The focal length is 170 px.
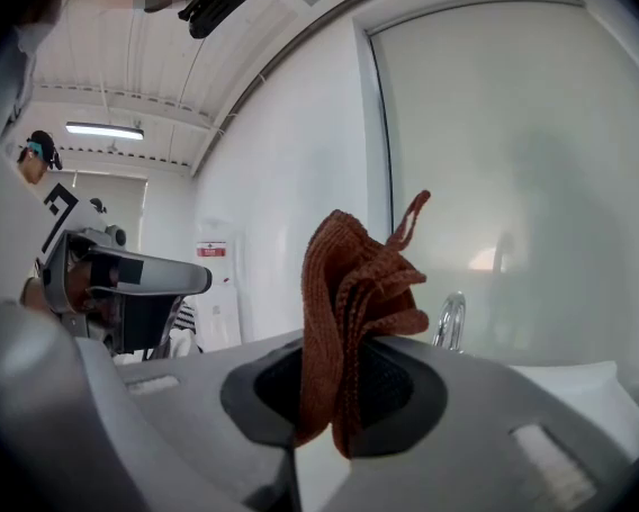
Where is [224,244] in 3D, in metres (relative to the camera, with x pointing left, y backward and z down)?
(0.660, -1.101, -0.072)

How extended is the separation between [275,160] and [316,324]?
102.5 cm

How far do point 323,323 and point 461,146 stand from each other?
0.719 metres

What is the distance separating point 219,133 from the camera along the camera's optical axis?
72.19 inches

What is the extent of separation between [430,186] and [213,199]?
7.086ft

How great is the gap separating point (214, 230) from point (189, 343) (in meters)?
0.775

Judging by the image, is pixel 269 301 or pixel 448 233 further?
pixel 269 301

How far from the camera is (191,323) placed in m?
1.184

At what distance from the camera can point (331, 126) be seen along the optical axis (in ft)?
1.966

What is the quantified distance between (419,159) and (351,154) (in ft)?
0.862

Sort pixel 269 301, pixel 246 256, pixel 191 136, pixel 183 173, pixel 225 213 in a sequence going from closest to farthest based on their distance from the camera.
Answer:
pixel 269 301, pixel 246 256, pixel 225 213, pixel 191 136, pixel 183 173

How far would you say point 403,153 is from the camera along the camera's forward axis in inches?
21.98

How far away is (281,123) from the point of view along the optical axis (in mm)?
857

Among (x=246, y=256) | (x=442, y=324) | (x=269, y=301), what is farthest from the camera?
(x=246, y=256)

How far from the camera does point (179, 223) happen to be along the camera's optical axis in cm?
280.6

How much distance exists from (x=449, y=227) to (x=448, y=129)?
377mm

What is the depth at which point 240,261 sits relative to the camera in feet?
3.800

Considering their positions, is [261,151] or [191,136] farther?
[191,136]

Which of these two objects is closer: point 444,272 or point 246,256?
point 444,272

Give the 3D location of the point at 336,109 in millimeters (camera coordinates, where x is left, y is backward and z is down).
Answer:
(-64, -577, -625)

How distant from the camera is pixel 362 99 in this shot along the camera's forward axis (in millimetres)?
499

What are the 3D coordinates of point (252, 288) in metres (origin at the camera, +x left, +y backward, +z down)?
(0.424, -1.037, 0.208)

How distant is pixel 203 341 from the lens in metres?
0.939
